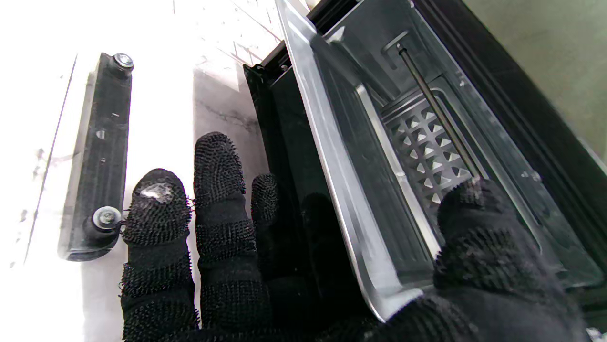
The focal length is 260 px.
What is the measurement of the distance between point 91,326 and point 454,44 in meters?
0.235

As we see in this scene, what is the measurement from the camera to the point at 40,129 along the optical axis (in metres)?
0.133

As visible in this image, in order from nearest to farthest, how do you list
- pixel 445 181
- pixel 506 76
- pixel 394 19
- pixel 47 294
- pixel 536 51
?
pixel 47 294, pixel 506 76, pixel 394 19, pixel 445 181, pixel 536 51

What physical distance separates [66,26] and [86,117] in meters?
0.074

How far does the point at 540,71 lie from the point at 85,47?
67.8 cm

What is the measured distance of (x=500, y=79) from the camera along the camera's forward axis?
0.430 feet

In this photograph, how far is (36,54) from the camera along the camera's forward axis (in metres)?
0.148

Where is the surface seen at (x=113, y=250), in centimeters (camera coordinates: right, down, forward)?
(-10.0, 4.2, 13.2)

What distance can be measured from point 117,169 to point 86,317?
0.225ft

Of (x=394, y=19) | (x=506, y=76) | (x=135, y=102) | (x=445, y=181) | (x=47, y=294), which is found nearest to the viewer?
(x=47, y=294)

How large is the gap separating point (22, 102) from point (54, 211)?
63 mm

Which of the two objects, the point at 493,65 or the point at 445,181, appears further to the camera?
the point at 445,181

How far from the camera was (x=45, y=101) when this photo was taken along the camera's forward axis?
140 mm

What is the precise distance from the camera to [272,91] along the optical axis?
27.3 centimetres

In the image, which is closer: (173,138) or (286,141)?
(173,138)

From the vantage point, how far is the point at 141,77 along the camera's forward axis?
0.651 ft

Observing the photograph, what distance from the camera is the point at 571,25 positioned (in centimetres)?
47.2

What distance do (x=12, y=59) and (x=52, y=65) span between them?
18 mm

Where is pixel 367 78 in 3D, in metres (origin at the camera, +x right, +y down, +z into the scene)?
(0.073, -0.105, 0.301)

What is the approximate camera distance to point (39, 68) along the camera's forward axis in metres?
0.146

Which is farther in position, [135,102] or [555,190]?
[135,102]

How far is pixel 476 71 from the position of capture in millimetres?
143

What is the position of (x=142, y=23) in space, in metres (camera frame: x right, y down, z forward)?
(-0.142, -0.130, 0.226)
